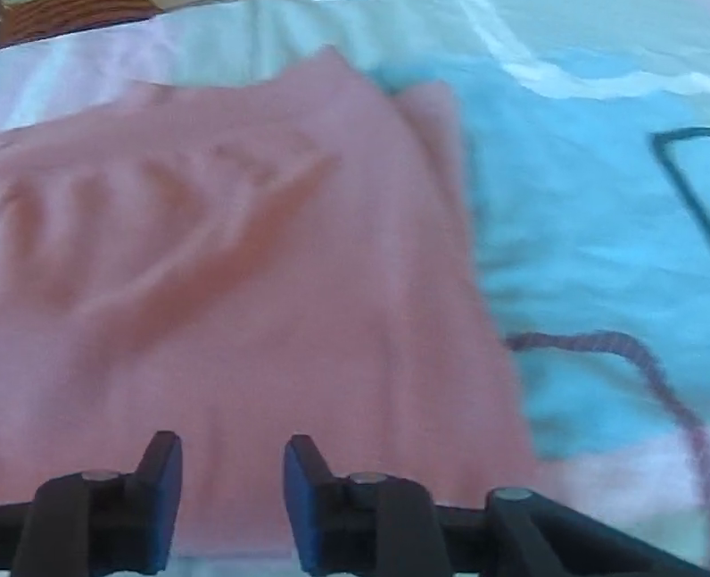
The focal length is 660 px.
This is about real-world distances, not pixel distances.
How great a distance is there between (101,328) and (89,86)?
0.254 meters

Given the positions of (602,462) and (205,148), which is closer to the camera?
(602,462)

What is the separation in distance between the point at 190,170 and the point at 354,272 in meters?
0.114

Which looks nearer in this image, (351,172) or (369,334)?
(369,334)

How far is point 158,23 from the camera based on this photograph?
1.629ft

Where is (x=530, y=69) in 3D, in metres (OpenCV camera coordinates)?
(0.108, -0.129, 0.377)

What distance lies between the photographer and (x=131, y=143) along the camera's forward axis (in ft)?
1.129

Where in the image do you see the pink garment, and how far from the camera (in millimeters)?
(70, 291), 263 millimeters

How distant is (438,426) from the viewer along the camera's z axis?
202 millimetres

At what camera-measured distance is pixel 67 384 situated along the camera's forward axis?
226 mm

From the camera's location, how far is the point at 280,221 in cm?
28.0

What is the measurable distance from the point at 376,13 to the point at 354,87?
13.2cm

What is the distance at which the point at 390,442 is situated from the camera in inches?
7.85

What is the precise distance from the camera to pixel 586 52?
1.275 ft

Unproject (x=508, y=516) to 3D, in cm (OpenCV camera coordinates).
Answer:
(2.3, 3.2, 8.9)

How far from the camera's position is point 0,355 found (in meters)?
0.239

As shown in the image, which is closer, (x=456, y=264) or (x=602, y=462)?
(x=602, y=462)

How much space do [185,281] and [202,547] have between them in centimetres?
11.5
